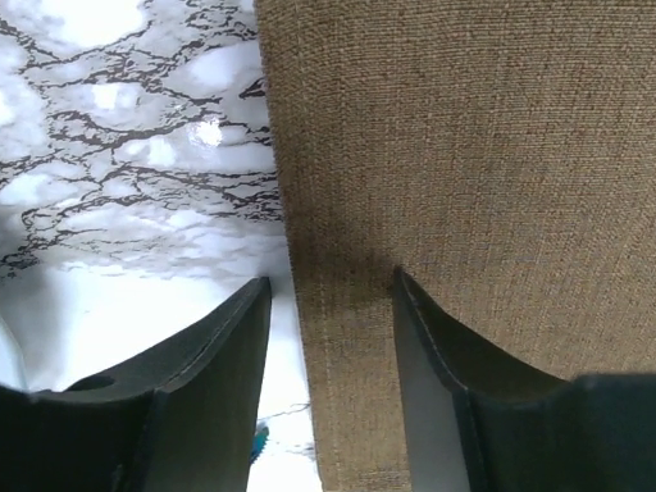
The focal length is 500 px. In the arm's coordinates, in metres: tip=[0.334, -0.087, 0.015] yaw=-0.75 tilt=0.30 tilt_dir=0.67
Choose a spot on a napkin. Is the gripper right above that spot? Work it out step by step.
Napkin: at (516, 100)
Going straight down, the gripper lands at: (331, 284)
Gap right in the image ≈ 0.045 m
Gap up in the image ≈ 0.056 m
Image right, in the arm's axes = (cos(yaw), sin(yaw)) = (cos(-0.75), sin(-0.75)) = (0.732, -0.682)
Image up, in the arm's axes = (-sin(yaw), cos(yaw)) = (0.682, 0.732)
Move = gap right × image right + gap up × image up = 0.045 × (0.732, -0.682) + 0.056 × (0.682, 0.732) = (0.071, 0.010) m
Target = tip + move = (0.334, -0.087) + (0.071, 0.010) = (0.405, -0.077) m
Distance to move = √(0.071² + 0.010²) = 0.072 m
Lined up (within 0.02 m)? 0.072 ≥ 0.02, so no
